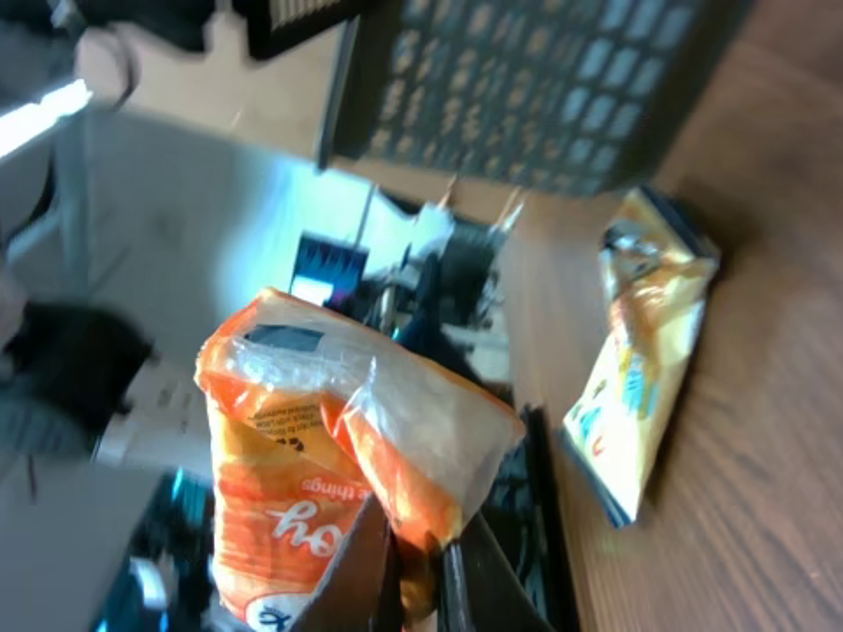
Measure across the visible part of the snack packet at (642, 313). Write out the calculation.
Actual span: about 19.8 cm
Edge pixels: (595, 482), (673, 207)
Span in pixels = sqrt((673 - 595)^2 + (482 - 207)^2) = 286 px
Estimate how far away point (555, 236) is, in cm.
67.8
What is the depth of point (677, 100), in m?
0.451
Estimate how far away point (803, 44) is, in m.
0.348
